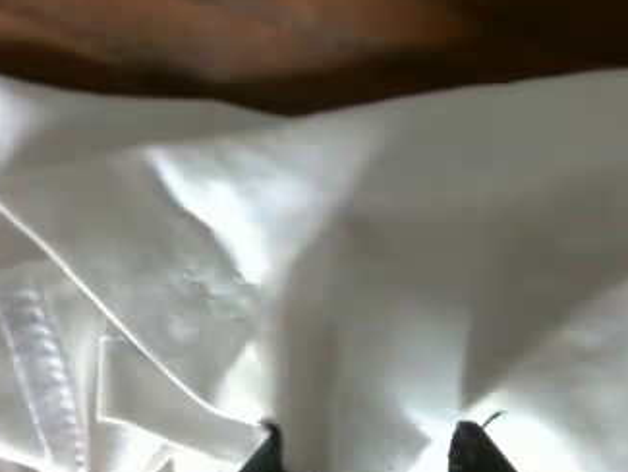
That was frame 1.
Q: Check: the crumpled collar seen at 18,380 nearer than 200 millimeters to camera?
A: Yes.
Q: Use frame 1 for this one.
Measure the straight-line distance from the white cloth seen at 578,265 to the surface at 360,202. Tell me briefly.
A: approx 46 millimeters
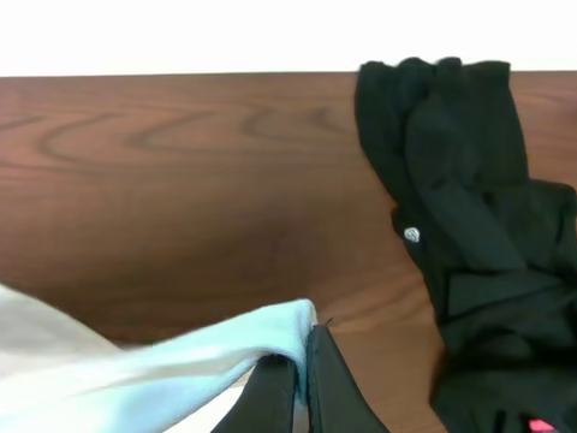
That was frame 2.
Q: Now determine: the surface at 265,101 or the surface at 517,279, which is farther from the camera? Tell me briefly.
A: The more distant is the surface at 265,101.
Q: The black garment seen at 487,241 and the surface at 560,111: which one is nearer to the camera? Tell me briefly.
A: The black garment seen at 487,241 is the nearer one.
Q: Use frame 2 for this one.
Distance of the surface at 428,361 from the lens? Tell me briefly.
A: Estimated at 394 millimeters.
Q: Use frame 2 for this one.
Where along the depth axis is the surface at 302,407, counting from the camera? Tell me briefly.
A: 82 millimeters, roughly.
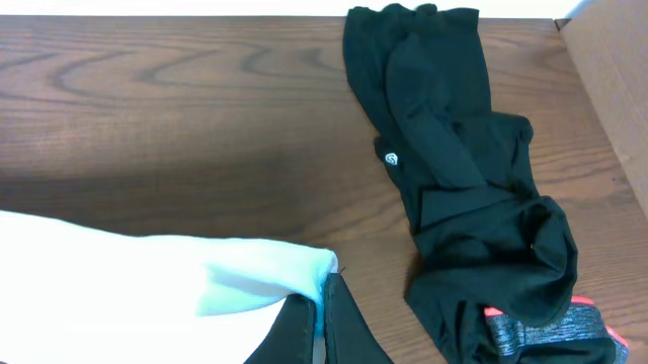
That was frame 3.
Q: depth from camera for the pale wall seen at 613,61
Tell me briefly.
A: 505 millimeters.
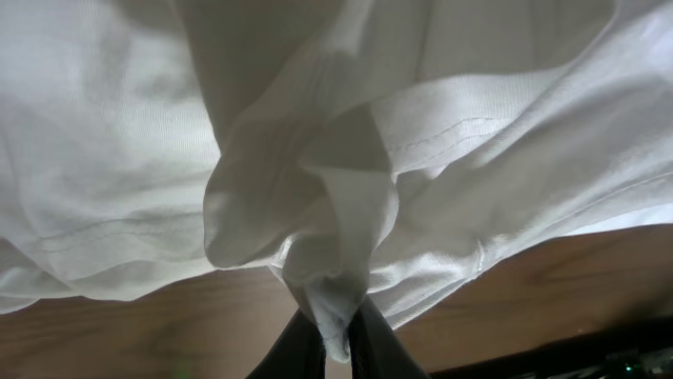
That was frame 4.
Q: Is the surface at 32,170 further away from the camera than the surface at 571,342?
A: No.
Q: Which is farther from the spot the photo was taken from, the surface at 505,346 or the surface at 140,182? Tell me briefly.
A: the surface at 505,346
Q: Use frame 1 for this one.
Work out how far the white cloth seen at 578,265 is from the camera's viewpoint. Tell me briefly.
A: Roughly 121 millimeters from the viewpoint.
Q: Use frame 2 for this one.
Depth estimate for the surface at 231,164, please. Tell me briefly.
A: The depth is 474 millimeters.
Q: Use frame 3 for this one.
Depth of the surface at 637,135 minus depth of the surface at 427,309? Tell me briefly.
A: Around 101 millimeters deeper.
